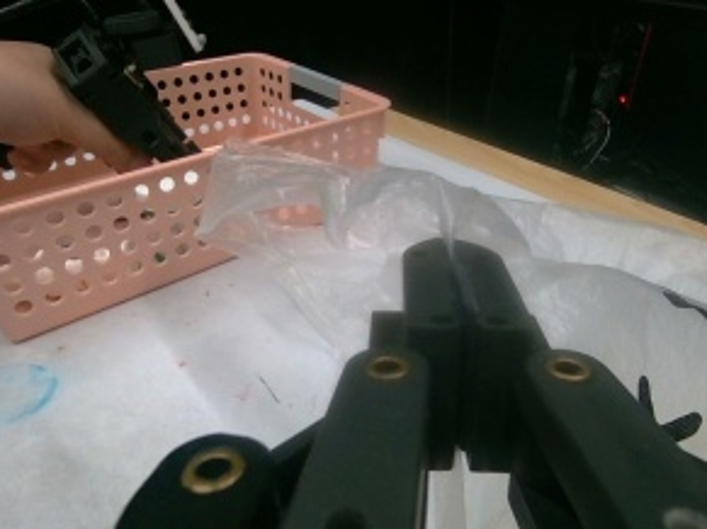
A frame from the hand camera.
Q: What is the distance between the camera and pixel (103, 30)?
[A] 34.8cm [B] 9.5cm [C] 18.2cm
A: A
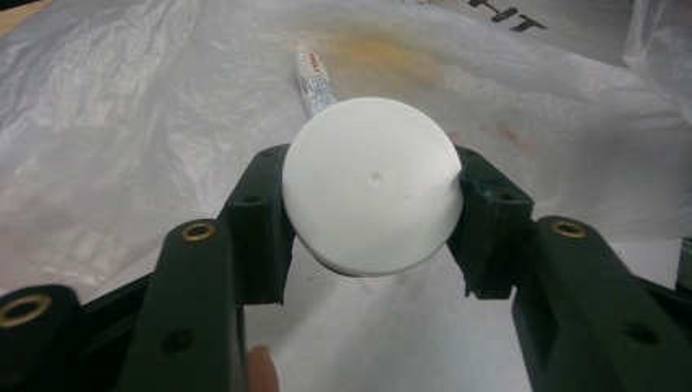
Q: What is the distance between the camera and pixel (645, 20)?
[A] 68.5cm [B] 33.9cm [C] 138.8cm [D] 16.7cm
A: D
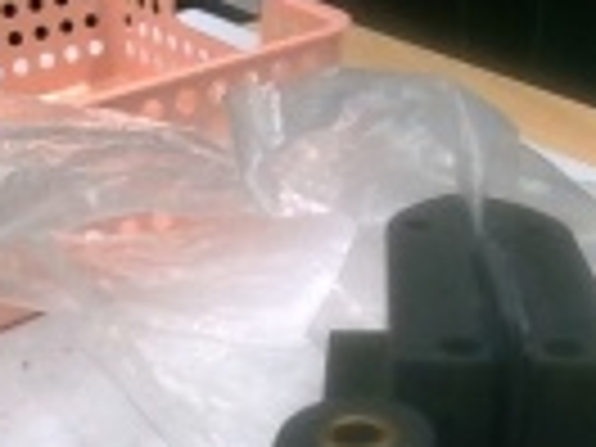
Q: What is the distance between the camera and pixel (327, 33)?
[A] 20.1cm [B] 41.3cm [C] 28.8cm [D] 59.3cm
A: B
